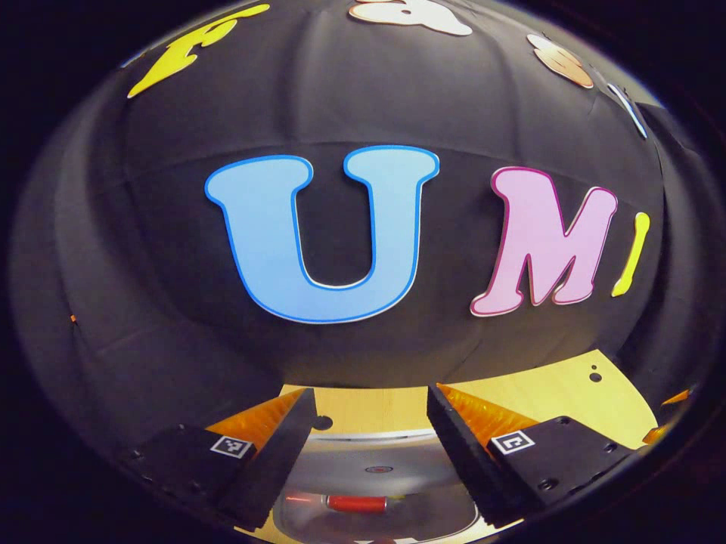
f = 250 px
- Which is at less depth: pixel (472, 436) or pixel (493, 341)? Use a full sentence.
- Depth-wise, of pixel (472, 436) and pixel (493, 341), the nearer is pixel (472, 436).
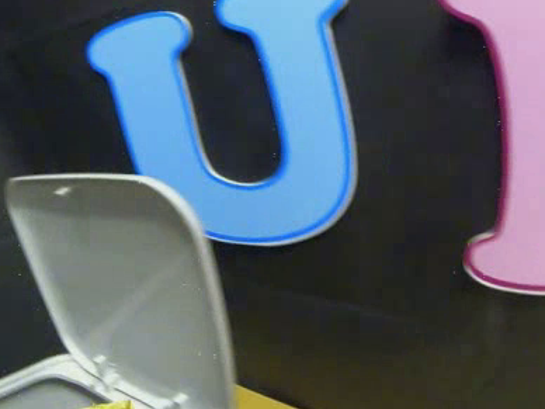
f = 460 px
- Which is at less depth: pixel (118, 305) or pixel (205, 266)? Use a full sentence.
- Depth-wise, of pixel (118, 305) and pixel (205, 266), the nearer is pixel (205, 266).
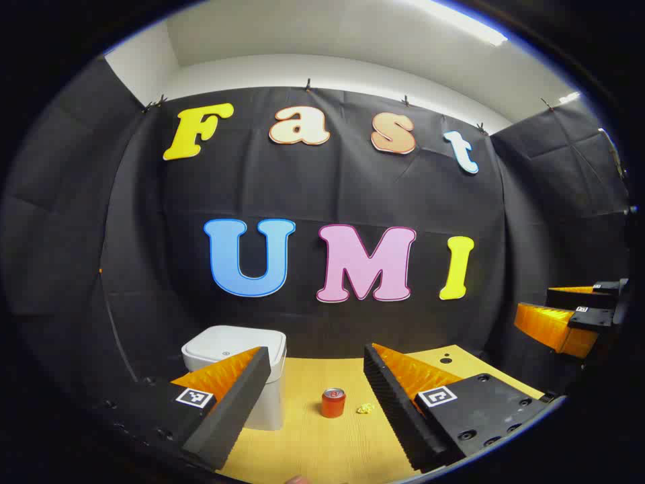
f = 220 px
- Which is at less depth: the small yellow crumpled paper at (365, 408) or pixel (179, 359)? Use a full sentence.
- Depth-wise, of the small yellow crumpled paper at (365, 408) and pixel (179, 359), the nearer is the small yellow crumpled paper at (365, 408).
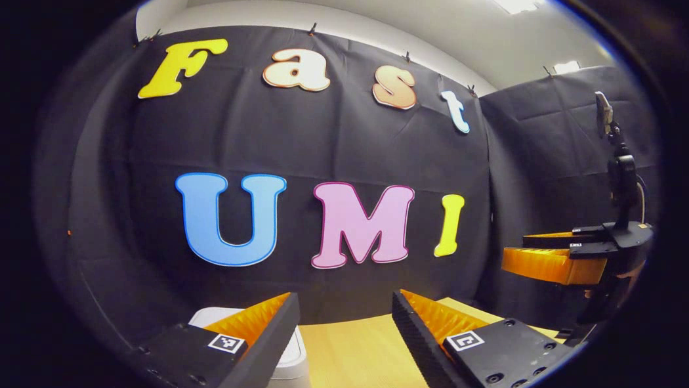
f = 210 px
- Which is at less depth: pixel (338, 336) or pixel (309, 351)? Use a full sentence.
- Depth-wise, of pixel (338, 336) and pixel (309, 351), the nearer is pixel (309, 351).
